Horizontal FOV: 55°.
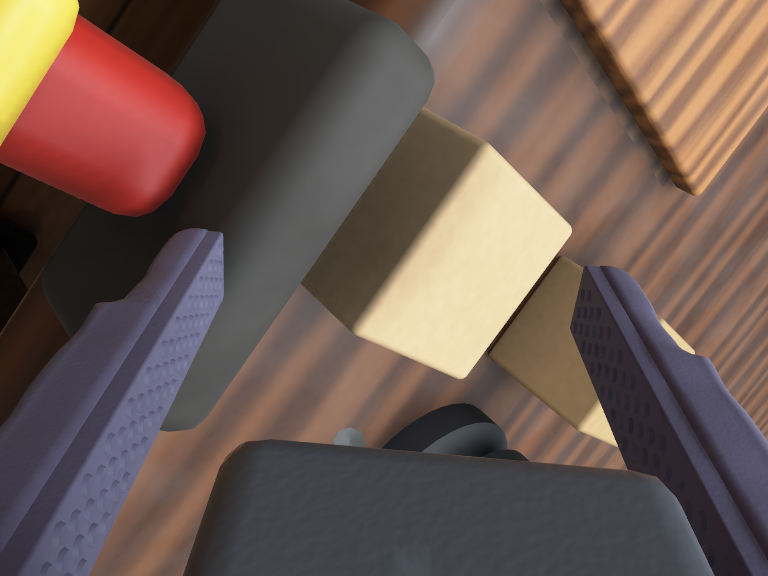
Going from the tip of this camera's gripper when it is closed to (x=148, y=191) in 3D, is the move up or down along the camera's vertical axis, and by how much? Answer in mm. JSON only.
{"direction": "up", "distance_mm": 21}

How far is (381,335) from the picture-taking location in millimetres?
228

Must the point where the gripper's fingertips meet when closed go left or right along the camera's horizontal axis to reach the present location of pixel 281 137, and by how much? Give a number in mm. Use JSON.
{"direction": "left", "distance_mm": 28}

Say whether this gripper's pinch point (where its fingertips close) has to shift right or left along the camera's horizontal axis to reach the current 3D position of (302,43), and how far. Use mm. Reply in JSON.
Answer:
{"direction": "left", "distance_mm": 24}

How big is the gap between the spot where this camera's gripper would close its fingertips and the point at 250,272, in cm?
3.7

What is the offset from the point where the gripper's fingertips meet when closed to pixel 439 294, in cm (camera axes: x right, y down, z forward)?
(1.4, 0.4, 6.7)

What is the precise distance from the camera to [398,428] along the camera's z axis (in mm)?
396

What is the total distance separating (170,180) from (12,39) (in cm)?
5.6

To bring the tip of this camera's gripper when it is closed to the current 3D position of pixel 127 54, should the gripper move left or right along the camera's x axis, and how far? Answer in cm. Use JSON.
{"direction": "left", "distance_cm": 6.0}

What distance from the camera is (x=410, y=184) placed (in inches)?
8.88

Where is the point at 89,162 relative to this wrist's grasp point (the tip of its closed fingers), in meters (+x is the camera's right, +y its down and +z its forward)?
(-0.068, -0.026, -0.008)

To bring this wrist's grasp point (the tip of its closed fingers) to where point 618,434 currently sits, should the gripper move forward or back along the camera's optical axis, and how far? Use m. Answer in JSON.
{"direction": "back", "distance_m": 0.035}

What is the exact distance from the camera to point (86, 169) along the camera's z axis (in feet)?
0.529

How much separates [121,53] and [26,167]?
0.032 metres

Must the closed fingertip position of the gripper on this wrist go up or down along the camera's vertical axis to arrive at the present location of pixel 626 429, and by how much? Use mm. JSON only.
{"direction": "down", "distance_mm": 26}

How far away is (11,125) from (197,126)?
0.157 feet

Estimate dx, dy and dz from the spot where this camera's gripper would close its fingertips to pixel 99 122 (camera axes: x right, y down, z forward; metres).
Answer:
(-0.065, -0.034, -0.012)

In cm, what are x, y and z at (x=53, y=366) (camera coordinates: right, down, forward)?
(-5.0, 1.2, 11.0)

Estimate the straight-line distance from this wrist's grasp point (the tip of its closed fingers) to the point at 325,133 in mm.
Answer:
39

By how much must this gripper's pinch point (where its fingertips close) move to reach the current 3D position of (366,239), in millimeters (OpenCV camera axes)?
(-9, -14, 60)
